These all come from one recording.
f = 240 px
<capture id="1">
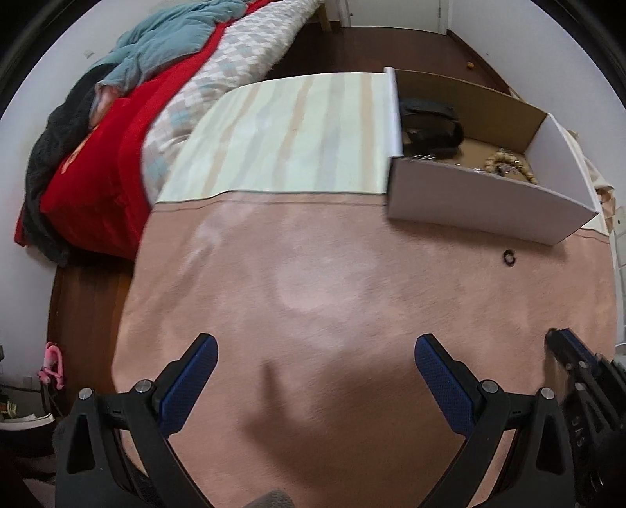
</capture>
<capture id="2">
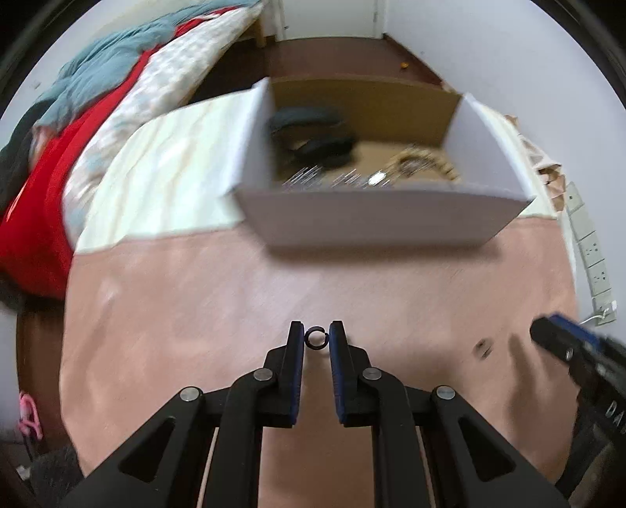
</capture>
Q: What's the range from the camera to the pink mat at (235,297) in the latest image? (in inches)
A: 6.1 inches
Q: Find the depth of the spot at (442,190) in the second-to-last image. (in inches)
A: 4.9 inches
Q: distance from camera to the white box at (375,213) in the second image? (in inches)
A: 4.8 inches
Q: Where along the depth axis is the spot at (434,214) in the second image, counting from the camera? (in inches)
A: 4.7 inches
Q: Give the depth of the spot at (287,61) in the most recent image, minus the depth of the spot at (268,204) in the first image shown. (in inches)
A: 36.2 inches
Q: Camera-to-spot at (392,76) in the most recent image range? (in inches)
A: 39.6 inches
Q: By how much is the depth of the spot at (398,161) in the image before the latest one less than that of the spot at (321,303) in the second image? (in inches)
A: 1.5 inches
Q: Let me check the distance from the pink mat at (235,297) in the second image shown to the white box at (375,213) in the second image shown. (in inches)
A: 4.1 inches
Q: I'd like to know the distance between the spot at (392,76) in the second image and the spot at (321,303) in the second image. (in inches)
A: 57.8 inches
